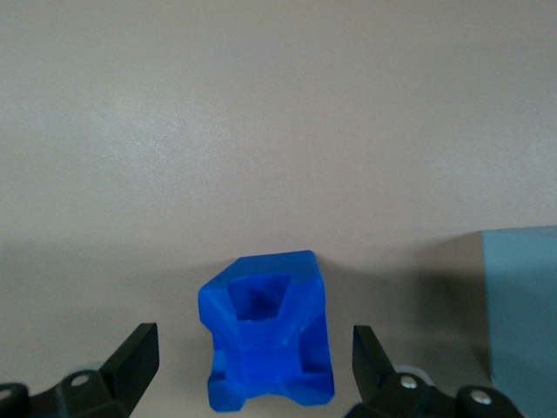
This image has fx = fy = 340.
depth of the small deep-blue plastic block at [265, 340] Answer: 11 cm
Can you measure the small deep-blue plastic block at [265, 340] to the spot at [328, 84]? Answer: 15 cm
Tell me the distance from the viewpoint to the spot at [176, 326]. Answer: 20 cm
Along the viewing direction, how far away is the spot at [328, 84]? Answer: 20 cm
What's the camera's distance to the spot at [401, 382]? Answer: 10 cm
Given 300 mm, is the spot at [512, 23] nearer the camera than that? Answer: Yes
